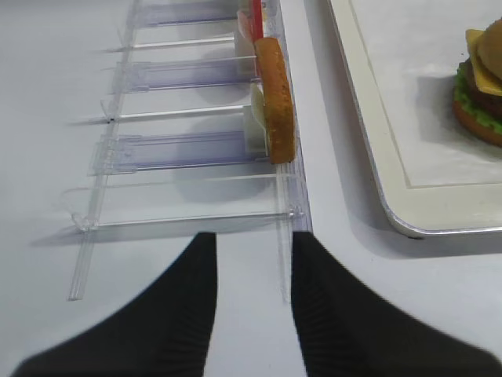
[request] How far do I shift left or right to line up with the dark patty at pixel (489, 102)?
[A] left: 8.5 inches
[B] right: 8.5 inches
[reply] B
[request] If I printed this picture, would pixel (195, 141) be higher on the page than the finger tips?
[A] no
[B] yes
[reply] B
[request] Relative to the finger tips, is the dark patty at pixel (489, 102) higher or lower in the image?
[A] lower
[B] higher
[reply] B
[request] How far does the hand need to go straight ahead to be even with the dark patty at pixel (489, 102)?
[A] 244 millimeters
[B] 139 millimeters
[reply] A
